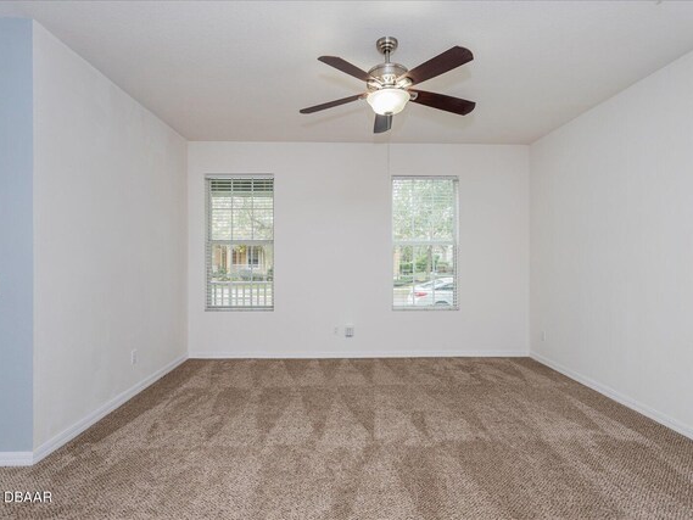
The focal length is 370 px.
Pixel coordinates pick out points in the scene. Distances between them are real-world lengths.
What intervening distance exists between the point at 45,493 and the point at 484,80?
12.8ft

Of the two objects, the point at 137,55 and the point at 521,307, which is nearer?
the point at 137,55

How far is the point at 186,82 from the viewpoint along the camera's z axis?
9.62 ft

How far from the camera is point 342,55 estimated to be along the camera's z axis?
2.54 m

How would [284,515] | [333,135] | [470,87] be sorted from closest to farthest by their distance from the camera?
[284,515]
[470,87]
[333,135]

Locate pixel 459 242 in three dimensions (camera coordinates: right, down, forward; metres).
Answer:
(1.42, -0.21, 4.60)

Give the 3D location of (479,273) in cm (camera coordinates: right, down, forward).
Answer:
(166, 17, 459)

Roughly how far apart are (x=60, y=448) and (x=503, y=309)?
4449mm

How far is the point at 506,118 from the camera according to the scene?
3.73 m

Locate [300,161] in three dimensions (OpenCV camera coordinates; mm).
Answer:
(-566, -1208, 4501)

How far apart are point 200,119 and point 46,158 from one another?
1735 mm

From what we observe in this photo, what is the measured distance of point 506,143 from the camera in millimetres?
4517

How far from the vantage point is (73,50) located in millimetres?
2493

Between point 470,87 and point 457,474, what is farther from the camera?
point 470,87

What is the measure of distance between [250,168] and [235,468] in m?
3.34

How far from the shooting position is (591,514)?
177cm

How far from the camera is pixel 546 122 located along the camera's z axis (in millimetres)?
3832

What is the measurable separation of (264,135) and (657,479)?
432 centimetres

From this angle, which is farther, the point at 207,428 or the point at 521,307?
the point at 521,307

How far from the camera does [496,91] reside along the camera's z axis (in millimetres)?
3125

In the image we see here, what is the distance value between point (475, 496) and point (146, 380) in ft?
9.80

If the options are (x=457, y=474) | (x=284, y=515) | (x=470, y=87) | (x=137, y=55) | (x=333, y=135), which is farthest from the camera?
(x=333, y=135)

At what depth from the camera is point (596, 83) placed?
2.96 m
